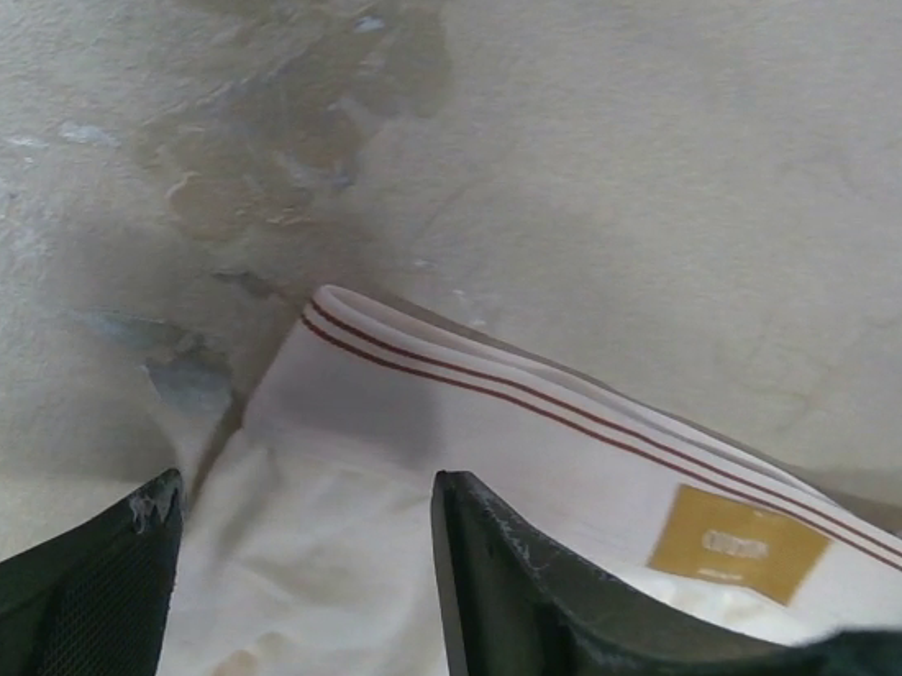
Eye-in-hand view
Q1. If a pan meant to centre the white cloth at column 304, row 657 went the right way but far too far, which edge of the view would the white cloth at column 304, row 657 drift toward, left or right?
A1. Right.

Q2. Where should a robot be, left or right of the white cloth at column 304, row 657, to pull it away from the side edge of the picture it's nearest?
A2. Right.

